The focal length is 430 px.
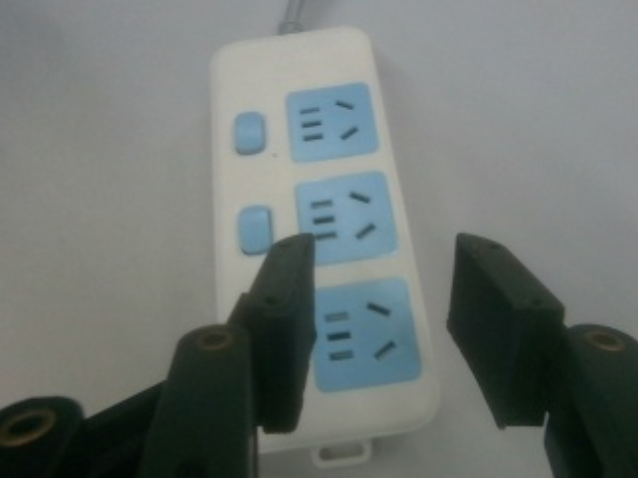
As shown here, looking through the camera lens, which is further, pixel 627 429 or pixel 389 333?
pixel 389 333

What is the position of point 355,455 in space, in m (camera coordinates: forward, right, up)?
(0.152, 0.013, -0.077)

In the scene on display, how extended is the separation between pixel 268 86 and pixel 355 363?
0.118 meters

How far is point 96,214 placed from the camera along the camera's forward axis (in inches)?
8.05

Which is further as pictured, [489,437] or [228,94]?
[228,94]

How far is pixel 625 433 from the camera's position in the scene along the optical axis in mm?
49

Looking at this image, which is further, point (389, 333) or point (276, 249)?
point (389, 333)

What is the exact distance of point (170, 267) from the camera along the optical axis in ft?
0.627

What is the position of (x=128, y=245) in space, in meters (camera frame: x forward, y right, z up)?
(0.197, -0.084, -0.003)

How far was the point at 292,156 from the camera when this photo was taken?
6.69 inches

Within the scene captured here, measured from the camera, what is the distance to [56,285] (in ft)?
0.636

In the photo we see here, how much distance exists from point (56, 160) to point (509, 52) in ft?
0.757

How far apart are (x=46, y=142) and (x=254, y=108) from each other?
115mm

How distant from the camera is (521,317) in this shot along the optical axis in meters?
0.069

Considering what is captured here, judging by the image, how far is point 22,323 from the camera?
0.189 meters

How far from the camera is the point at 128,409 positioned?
65 mm

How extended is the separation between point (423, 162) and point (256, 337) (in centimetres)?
14.6

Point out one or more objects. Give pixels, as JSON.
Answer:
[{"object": "power strip", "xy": [323, 249]}]
